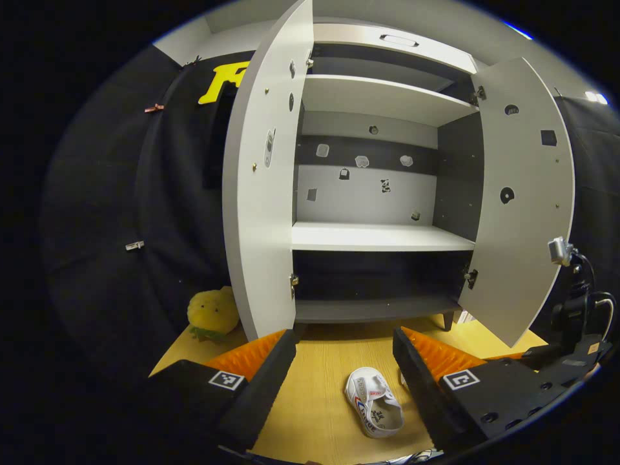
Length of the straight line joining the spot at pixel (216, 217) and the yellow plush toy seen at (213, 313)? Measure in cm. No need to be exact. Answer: About 45 cm.
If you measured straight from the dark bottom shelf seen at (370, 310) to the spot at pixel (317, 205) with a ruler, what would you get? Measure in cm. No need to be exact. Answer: Roughly 39 cm in a straight line.
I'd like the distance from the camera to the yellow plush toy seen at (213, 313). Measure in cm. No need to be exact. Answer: Roughly 48 cm.
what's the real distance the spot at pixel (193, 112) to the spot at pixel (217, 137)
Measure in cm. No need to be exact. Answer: About 23 cm.
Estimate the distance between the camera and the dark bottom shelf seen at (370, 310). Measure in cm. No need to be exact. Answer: Its depth is about 44 cm.
